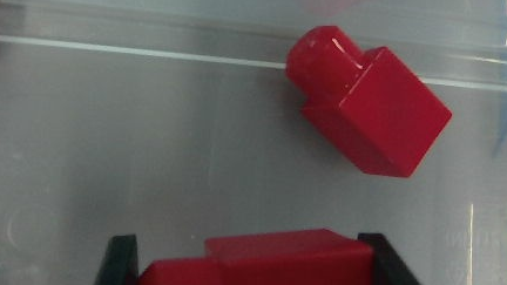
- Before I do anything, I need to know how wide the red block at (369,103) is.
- approximately 39 mm
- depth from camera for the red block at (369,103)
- approximately 190 mm
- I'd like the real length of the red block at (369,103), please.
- approximately 60 mm
